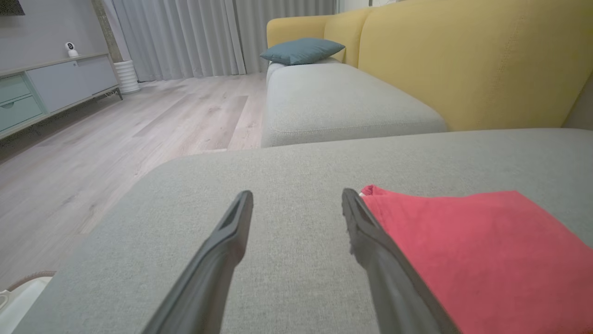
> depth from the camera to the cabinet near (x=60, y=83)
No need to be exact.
About 69 inches from the camera.
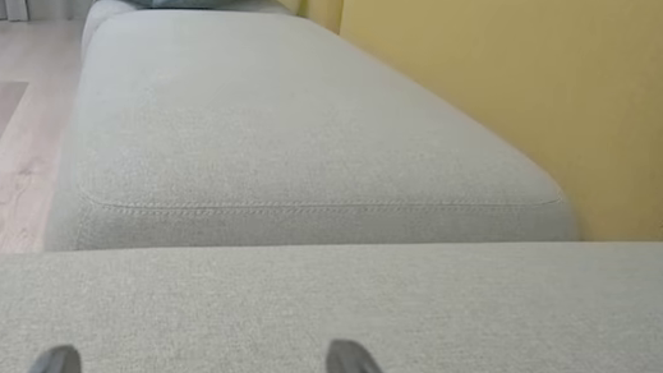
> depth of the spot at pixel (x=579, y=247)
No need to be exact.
About 20 inches from the camera.
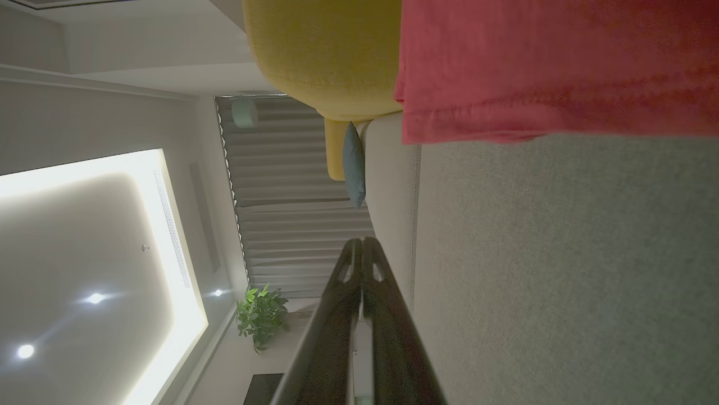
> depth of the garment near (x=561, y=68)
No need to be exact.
About 3 inches from the camera.
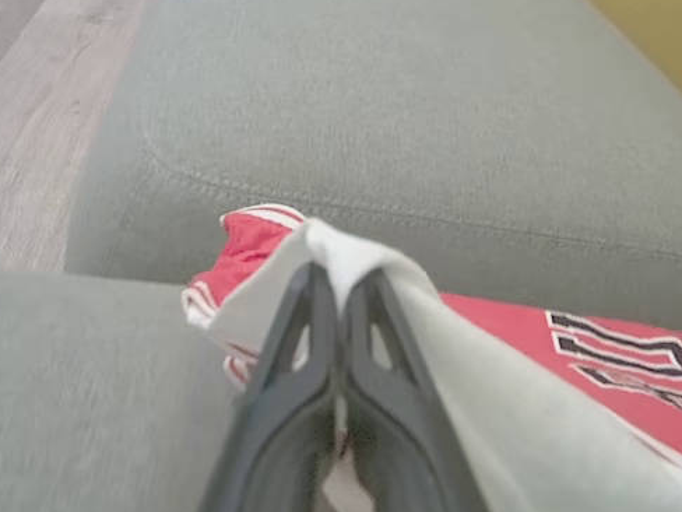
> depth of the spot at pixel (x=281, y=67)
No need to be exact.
About 20 inches from the camera.
